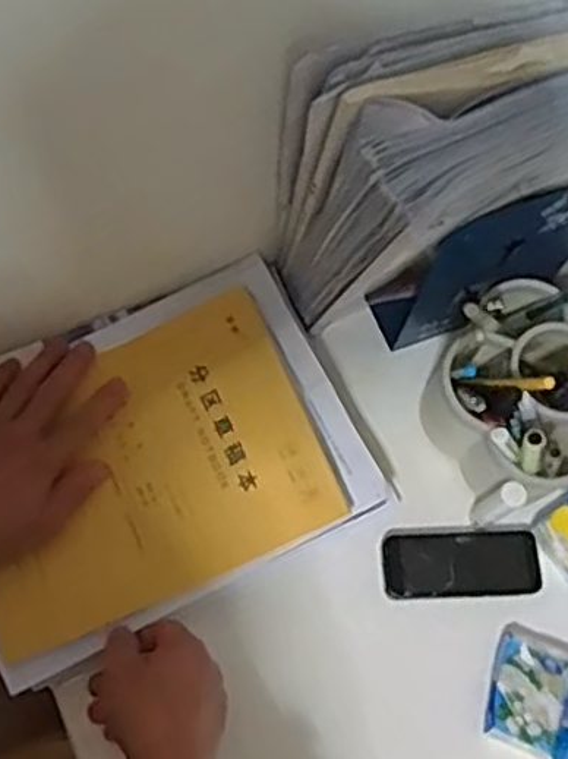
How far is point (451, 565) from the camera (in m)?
0.68
